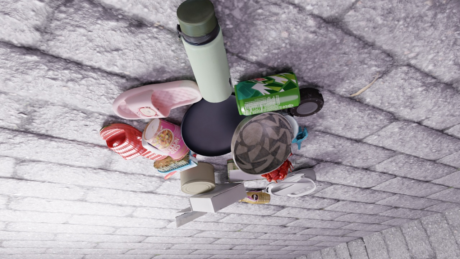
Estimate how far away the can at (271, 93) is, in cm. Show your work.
Opposite edges: (236, 101), (299, 88)
Real size ≈ 15.2 cm
Size in the image = √((299 - 236)² + (101 - 88)²) = 64 px
Focal length ≈ 330 px
Distance = focal length × real size / size in the image = 330 × 15.2 / 64 = 78.4 cm
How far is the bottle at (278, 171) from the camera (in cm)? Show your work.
Opposite edges: (267, 180), (292, 164)
Real size ≈ 9.8 cm
Size in the image = √((292 - 267)² + (180 - 164)²) = 30 px
Distance = focal length × real size / size in the image = 330 × 9.8 / 30 = 107.8 cm
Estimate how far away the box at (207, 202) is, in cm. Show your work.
Opposite edges: (175, 217), (245, 188)
Real size ≈ 30.5 cm
Size in the image = √((245 - 175)² + (217 - 188)²) = 76 px
Distance = focal length × real size / size in the image = 330 × 30.5 / 76 = 132.4 cm
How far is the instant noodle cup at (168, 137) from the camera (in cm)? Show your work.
Opposite edges: (148, 122), (186, 154)
Real size ≈ 13.5 cm
Size in the image = √((186 - 148)² + (154 - 122)²) = 50 px
Distance = focal length × real size / size in the image = 330 × 13.5 / 50 = 89.1 cm
